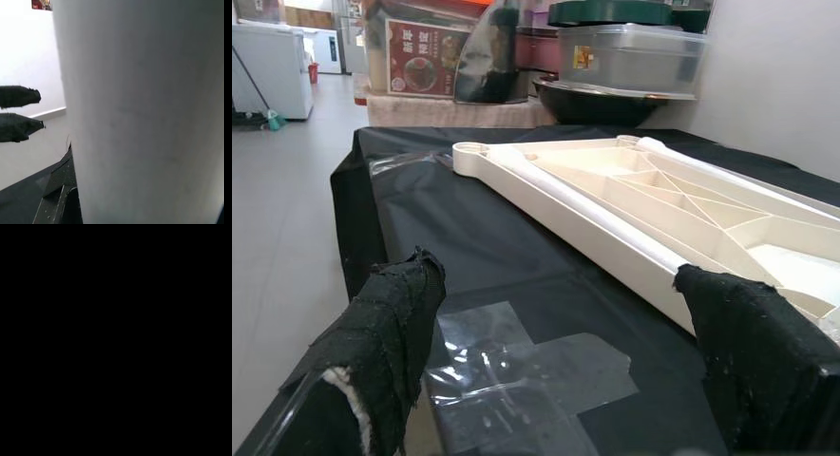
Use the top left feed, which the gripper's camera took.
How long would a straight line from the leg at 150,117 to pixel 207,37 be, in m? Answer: 0.022
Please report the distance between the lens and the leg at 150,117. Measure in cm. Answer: 4.6
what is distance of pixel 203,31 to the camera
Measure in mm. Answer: 41
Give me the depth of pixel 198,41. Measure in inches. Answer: 1.6
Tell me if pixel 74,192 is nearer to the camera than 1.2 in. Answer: no
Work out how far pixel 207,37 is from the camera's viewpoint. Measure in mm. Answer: 41
